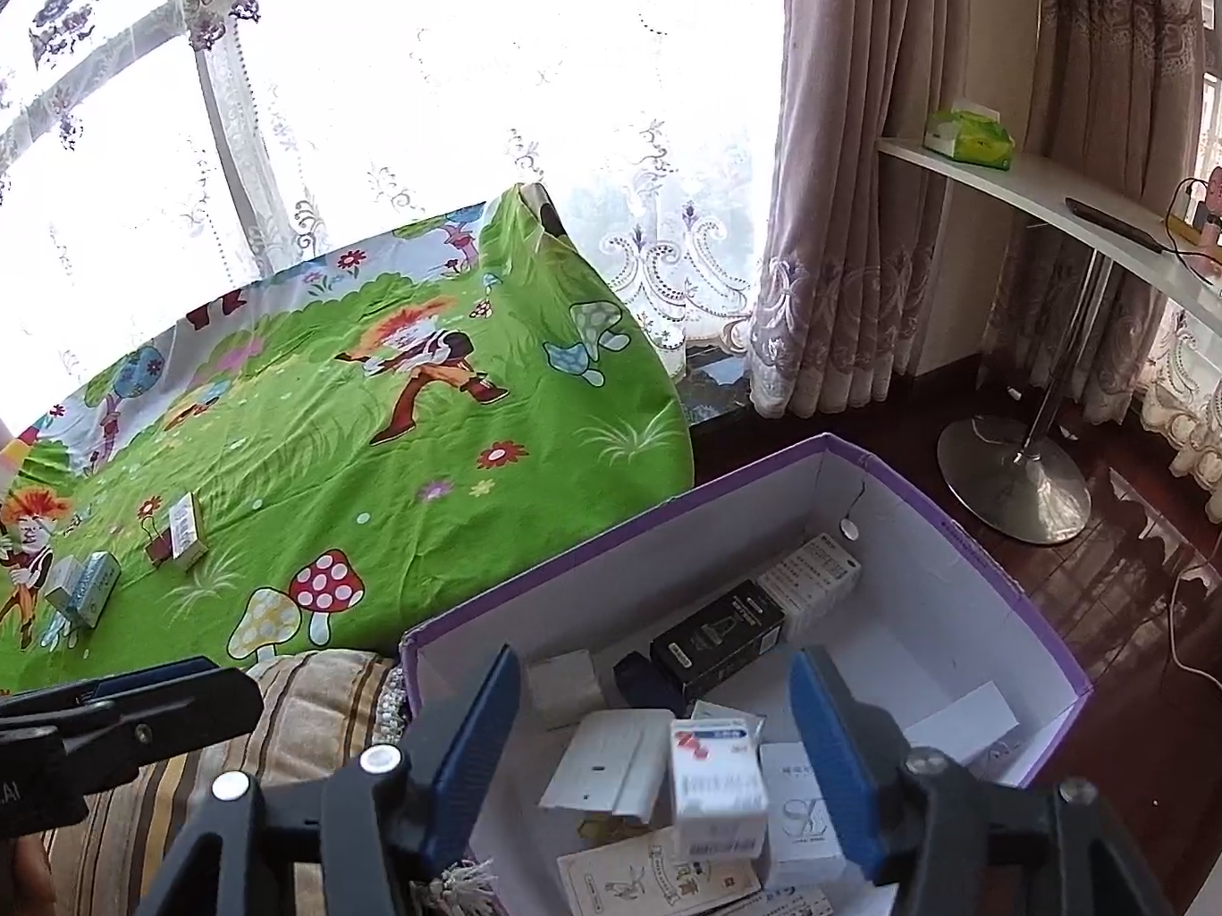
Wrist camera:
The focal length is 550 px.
Say the depth of the black box located at (735, 627). A rough figure will do. -> 35 centimetres
How far should the jaws open to grab the black box located at (735, 627)? A rough figure will do. -> 5 centimetres
What depth would a depth sensor at the camera report for the purple-rimmed cardboard box located at (933, 623)? A rough figure will do. -> 33 centimetres
Tell me how far it is between the black box located at (735, 627) and the purple-rimmed cardboard box located at (933, 623). A rough figure will do. -> 14 centimetres
